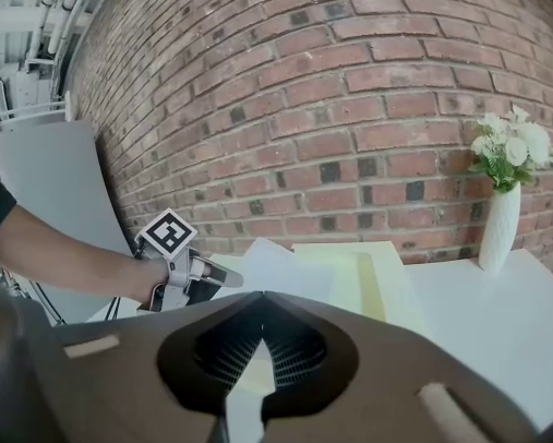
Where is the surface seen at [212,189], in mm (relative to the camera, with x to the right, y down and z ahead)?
(-184, -92, 446)

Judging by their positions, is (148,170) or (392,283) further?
(148,170)

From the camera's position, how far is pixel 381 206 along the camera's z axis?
32.7 cm

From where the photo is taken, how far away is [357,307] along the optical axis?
279 millimetres

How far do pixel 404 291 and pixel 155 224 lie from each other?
397mm

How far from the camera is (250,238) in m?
0.472

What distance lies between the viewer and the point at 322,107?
0.284 metres

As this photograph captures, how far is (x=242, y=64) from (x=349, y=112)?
0.262 m

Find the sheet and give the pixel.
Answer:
[284,263]

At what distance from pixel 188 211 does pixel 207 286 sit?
337mm

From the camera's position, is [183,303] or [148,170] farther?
[148,170]

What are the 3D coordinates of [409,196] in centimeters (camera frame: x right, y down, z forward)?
(28.3, -5.0, 29.8)

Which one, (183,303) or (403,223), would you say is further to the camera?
(403,223)

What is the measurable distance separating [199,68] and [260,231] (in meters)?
0.480

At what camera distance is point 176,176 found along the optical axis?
0.472 meters

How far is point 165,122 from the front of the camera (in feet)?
1.321

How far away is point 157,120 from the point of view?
0.407m

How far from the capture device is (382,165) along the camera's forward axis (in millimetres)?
294
